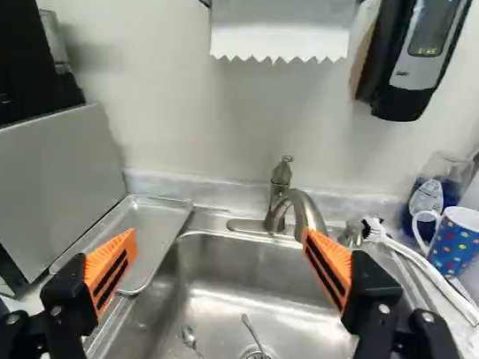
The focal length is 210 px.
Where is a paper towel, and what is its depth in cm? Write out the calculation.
Pixel: (281, 17)
Opposite edges: (211, 18), (352, 16)
Span in pixels = √((352 - 211)² + (18 - 16)²) = 141 px
Actual span ≈ 19.4 cm
Depth = focal length · actual span / span in pixels = 210 · 19.4 / 141 = 28.9 cm
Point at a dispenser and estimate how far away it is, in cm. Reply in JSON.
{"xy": [426, 41], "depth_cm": 33.6}
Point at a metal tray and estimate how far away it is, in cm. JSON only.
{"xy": [158, 221], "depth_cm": 62.2}
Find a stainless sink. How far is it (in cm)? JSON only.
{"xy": [213, 275], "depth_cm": 63.6}
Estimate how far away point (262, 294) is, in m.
0.610
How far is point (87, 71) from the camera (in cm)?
59.0
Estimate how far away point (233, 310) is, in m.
0.600
